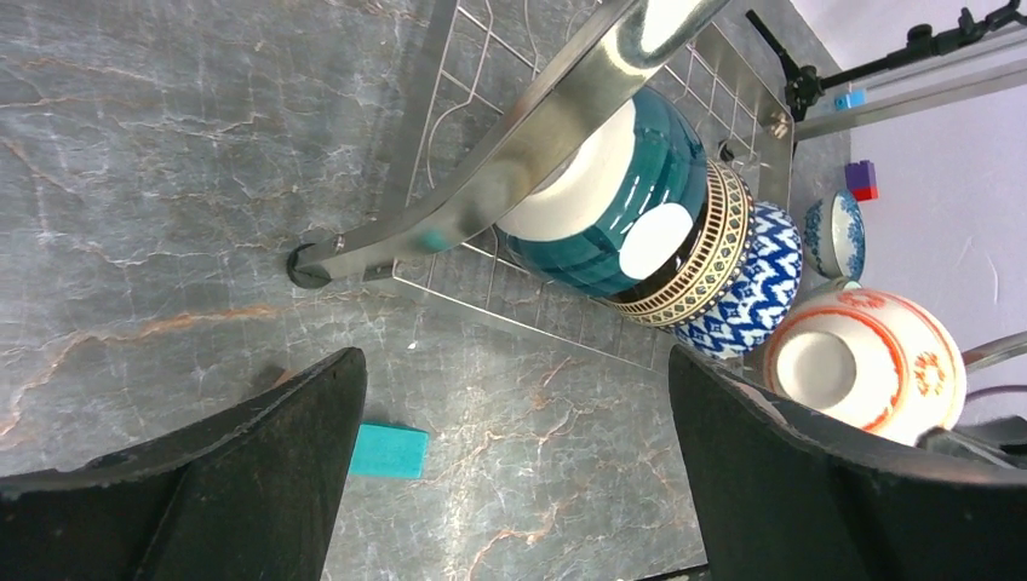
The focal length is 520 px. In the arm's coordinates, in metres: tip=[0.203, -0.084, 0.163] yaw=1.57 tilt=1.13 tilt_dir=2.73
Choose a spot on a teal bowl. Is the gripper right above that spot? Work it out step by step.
Teal bowl: pixel (630, 206)
Where the gripper would land: (318, 352)
Gap right in the picture ≈ 0.087 m
Gap up in the picture ≈ 0.063 m
Picture right, in the arm's axes = (cos(yaw), sin(yaw)) = (cos(1.57), sin(1.57)) = (0.001, 1.000)
Picture up, in the arm's axes = (-sin(yaw), cos(yaw)) = (-1.000, 0.001)
Move = gap right * picture right + gap up * picture up = 0.087 * (0.001, 1.000) + 0.063 * (-1.000, 0.001) = (-0.063, 0.087) m
Target = tip + move = (0.203, -0.084) + (-0.063, 0.087) = (0.140, 0.003) m
Length of the move = sqrt((-0.063)^2 + 0.087^2) = 0.107 m
Lined up (within 0.02 m)? 0.107 >= 0.02, so no
